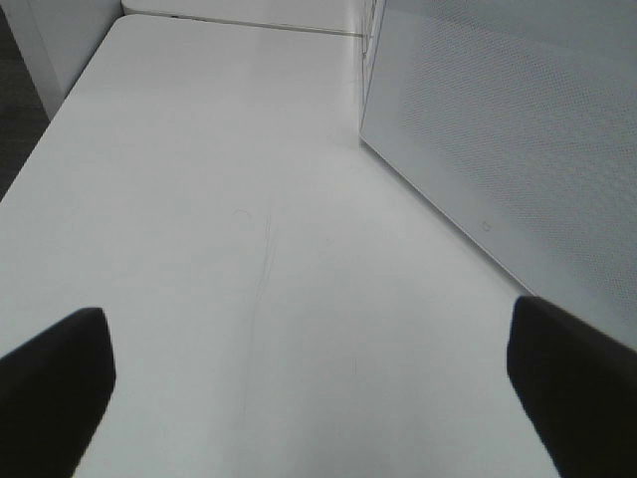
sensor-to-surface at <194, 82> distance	23.8 inches
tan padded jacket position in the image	not in view
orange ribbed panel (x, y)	can't see any orange ribbed panel
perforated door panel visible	yes
